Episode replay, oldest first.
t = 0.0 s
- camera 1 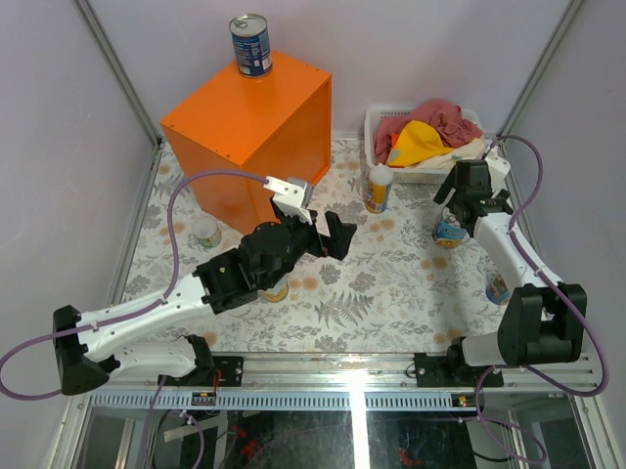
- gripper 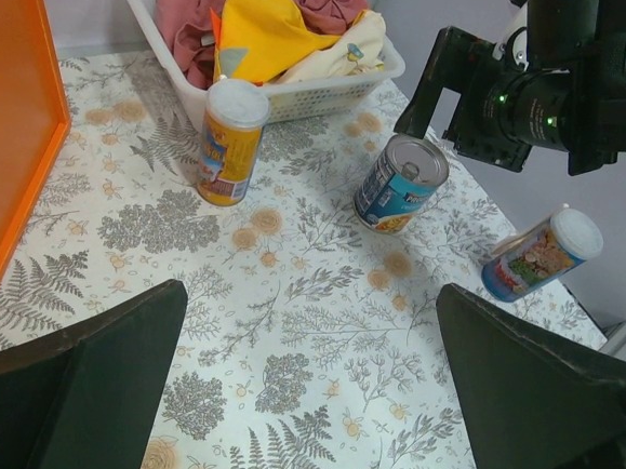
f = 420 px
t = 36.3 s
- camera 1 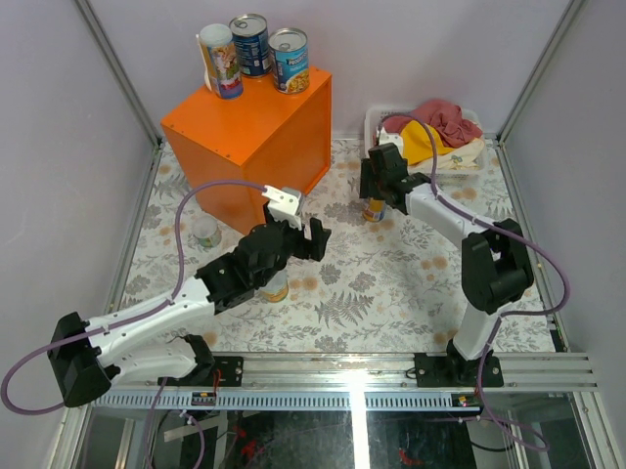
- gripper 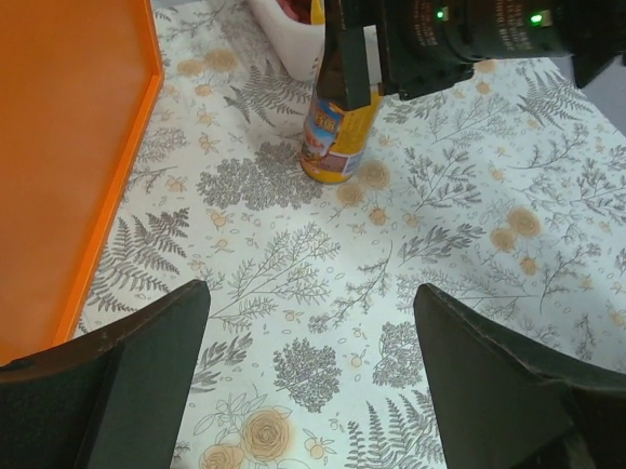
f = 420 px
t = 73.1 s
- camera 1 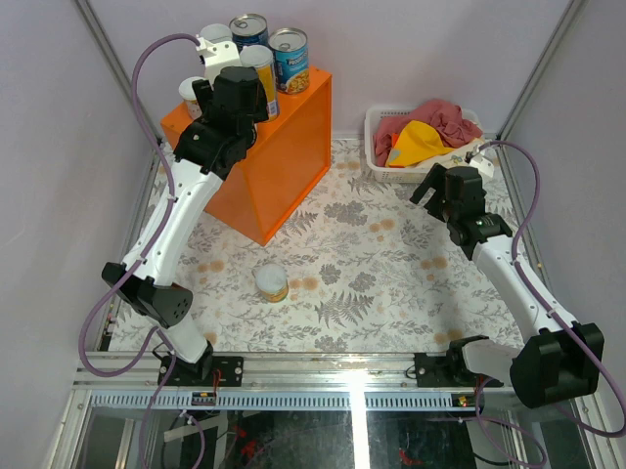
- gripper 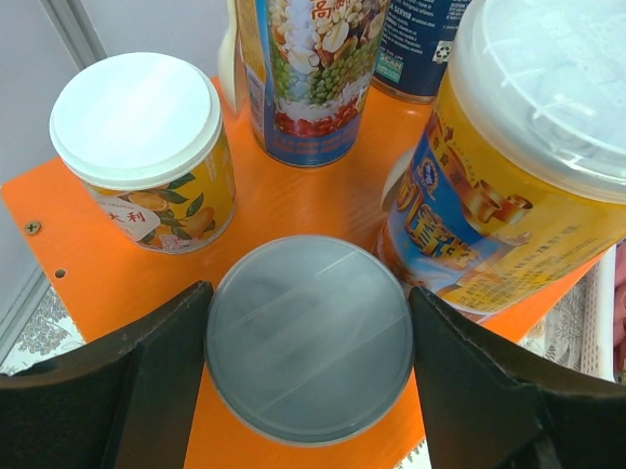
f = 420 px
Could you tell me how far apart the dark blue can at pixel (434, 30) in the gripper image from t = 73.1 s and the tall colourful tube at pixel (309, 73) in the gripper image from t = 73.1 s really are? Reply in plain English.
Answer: Roughly 8.9 cm.
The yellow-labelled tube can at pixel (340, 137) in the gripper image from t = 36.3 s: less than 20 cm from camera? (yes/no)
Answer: no
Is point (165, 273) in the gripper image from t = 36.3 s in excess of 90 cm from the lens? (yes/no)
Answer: no
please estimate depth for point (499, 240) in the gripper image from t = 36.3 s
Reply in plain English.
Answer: Point (499, 240) in the gripper image from t = 36.3 s sits about 46.0 cm away.
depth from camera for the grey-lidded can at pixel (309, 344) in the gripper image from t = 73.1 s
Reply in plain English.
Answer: 13.1 cm, roughly.
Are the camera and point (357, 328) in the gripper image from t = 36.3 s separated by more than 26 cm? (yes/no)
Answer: yes
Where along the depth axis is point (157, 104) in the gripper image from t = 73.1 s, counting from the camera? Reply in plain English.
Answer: Roughly 16.8 cm from the viewpoint.
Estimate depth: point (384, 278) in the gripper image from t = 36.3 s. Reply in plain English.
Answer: Close to 41.6 cm.
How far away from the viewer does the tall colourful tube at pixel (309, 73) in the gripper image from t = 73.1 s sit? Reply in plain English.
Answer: Approximately 18.1 cm.
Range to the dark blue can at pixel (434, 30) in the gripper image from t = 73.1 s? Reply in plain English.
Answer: I'd say 22.5 cm.
